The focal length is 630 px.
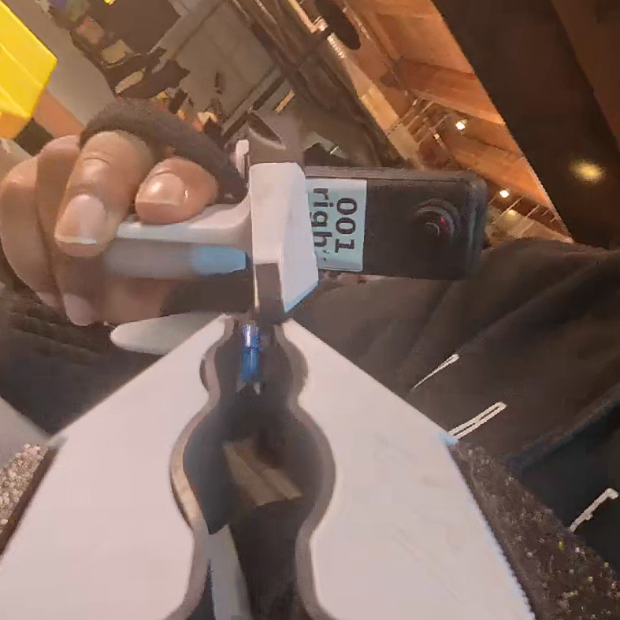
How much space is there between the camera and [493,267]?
0.411m

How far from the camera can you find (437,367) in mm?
388

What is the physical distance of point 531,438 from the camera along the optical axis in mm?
319

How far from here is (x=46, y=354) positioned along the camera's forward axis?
1.022ft

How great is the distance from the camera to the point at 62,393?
30.2cm

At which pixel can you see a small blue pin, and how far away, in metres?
(250,361), 0.133 metres
